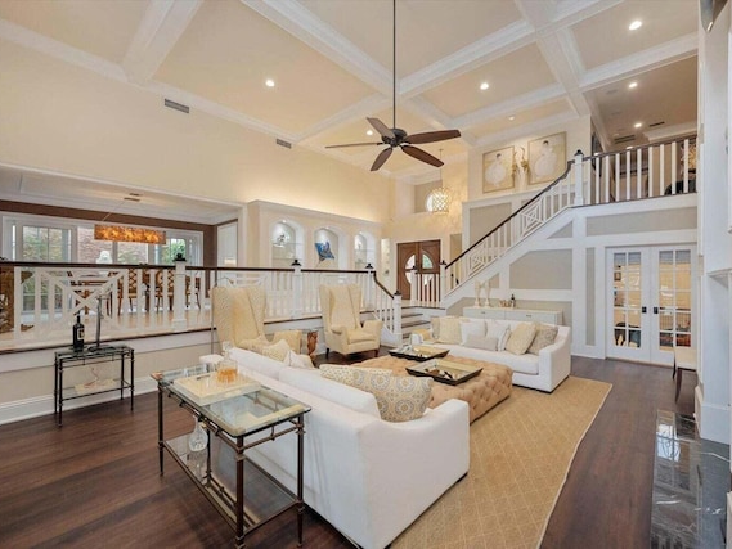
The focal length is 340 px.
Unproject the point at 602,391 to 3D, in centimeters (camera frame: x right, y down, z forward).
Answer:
(288, 142, 412)

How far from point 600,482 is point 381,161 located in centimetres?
432

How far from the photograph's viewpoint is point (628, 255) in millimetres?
5621

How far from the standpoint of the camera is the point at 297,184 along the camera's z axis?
817 cm

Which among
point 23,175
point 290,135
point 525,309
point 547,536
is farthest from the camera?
point 290,135

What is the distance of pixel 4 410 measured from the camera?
3261mm

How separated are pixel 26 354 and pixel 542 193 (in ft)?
25.7

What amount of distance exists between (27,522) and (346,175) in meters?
8.50

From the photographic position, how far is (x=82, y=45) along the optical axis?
195 inches

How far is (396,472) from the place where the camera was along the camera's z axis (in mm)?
1818

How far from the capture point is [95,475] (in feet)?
8.05

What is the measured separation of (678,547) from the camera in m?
1.77

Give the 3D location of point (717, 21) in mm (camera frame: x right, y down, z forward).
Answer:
(2926, -2110, 2804)

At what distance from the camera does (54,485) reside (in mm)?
2337

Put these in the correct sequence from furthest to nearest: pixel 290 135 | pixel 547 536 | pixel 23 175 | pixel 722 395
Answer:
pixel 290 135, pixel 23 175, pixel 722 395, pixel 547 536

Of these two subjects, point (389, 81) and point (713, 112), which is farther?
point (389, 81)

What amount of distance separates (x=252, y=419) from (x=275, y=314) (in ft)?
13.3

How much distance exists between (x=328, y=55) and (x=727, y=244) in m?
5.06

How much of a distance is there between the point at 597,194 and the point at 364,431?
631cm

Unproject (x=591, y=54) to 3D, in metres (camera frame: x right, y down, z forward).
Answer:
(3.56, -3.48, 5.36)

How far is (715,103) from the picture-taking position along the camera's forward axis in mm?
2899

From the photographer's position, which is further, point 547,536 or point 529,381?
point 529,381

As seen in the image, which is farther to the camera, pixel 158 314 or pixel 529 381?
pixel 158 314
